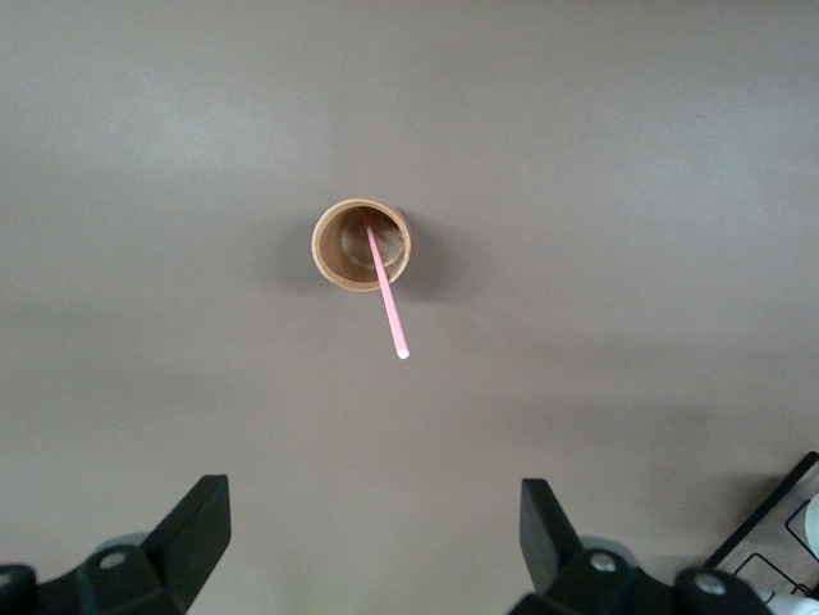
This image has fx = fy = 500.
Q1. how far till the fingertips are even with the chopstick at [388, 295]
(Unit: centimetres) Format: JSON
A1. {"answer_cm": 24.2}

